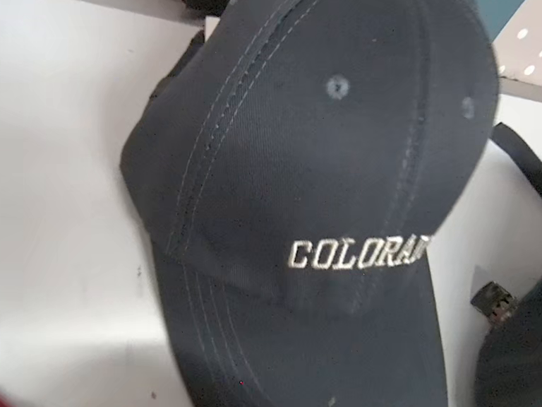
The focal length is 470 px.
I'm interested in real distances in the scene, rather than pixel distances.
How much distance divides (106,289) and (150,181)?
51 millimetres

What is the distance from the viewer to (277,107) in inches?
7.08

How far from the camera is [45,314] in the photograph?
0.200 m

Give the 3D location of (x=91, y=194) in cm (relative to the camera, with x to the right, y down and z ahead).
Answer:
(-8.8, -0.3, 23.1)

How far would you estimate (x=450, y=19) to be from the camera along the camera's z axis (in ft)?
0.660

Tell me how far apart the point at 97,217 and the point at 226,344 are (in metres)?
0.085

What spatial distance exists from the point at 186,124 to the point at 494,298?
21.7 centimetres

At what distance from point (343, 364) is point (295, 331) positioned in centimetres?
2.7

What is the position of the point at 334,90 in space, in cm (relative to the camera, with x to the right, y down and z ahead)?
(2.2, -3.7, 17.9)

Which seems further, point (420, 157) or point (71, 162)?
point (71, 162)

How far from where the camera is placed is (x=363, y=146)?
183 millimetres

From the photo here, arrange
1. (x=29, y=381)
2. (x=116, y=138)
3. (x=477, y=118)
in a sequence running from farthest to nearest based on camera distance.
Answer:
(x=116, y=138)
(x=477, y=118)
(x=29, y=381)

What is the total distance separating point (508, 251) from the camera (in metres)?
0.332

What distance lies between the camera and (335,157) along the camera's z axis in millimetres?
183

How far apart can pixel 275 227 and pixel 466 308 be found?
0.166 m

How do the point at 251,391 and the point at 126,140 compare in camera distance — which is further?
the point at 126,140

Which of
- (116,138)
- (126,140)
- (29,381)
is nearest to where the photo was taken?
(29,381)

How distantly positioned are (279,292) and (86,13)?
0.183m

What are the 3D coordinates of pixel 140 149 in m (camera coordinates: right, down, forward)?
(-0.060, -0.022, 0.219)

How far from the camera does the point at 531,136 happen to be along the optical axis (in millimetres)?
399

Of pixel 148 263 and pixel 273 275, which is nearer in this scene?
pixel 273 275

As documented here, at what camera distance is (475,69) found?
0.206 m

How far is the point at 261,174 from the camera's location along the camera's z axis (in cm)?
18.6
